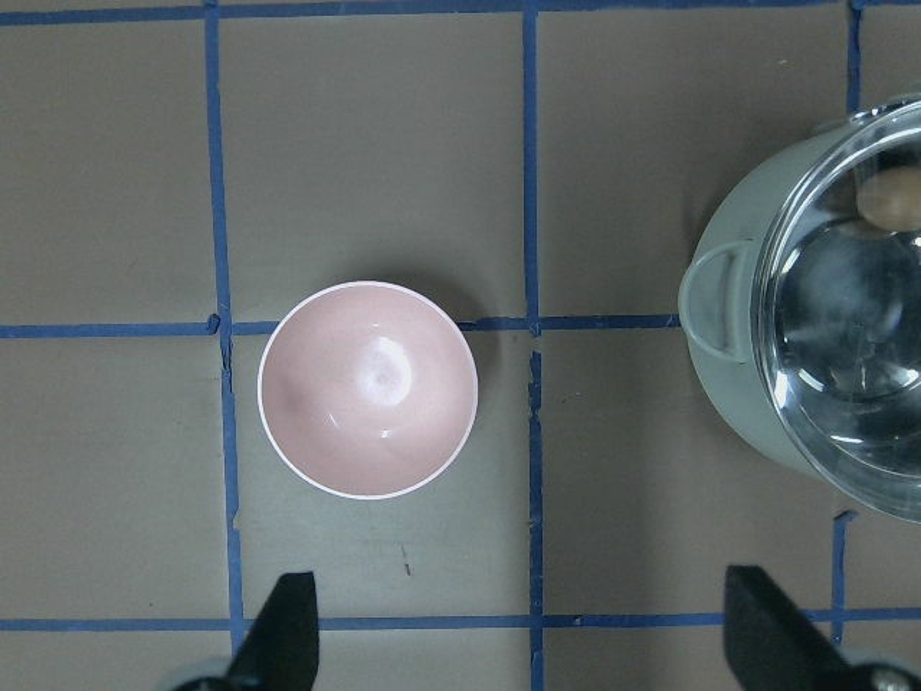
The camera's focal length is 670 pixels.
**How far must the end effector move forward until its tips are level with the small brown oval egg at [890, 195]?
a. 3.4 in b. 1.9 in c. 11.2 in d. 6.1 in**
c. 11.2 in

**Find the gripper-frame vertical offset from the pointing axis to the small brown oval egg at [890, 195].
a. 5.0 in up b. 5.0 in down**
a. 5.0 in up

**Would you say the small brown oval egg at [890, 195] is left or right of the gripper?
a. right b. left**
a. right

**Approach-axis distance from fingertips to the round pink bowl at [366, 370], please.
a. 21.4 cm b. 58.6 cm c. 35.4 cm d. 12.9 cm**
c. 35.4 cm

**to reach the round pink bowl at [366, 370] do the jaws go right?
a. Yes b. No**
b. No

